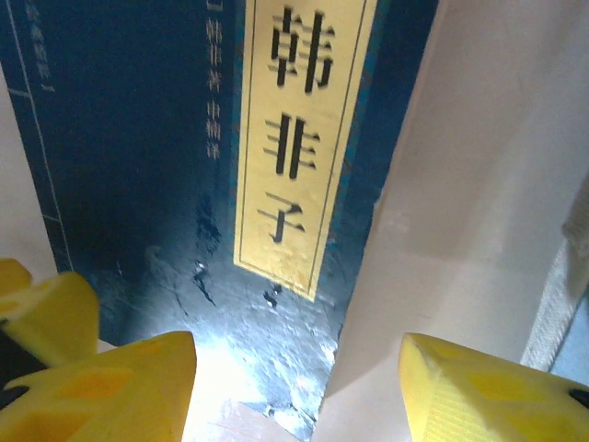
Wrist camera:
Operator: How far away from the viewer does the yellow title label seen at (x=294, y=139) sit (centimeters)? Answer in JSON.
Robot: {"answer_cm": 9.2}
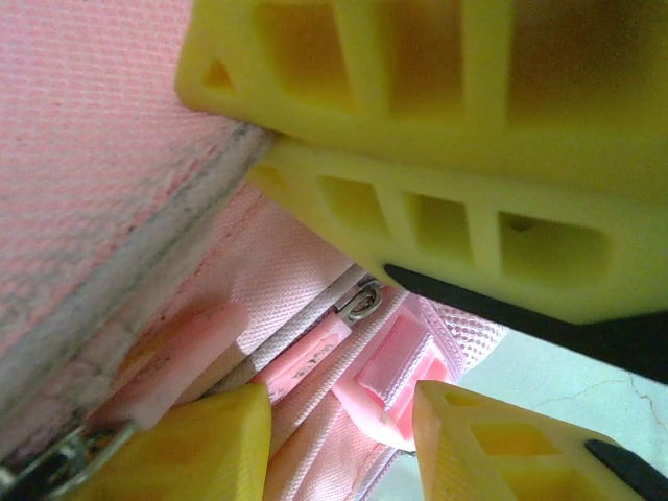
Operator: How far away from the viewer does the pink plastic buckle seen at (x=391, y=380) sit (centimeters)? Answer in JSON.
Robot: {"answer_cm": 11.4}
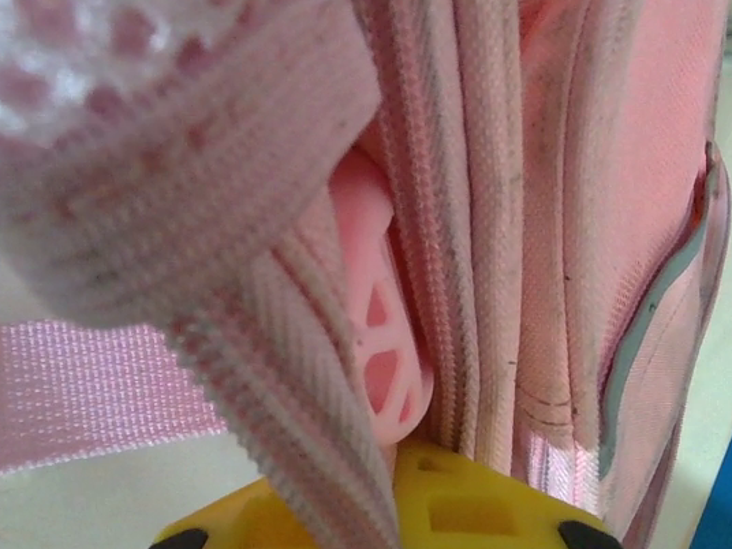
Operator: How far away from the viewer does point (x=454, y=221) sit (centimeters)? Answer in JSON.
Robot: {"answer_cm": 6.7}
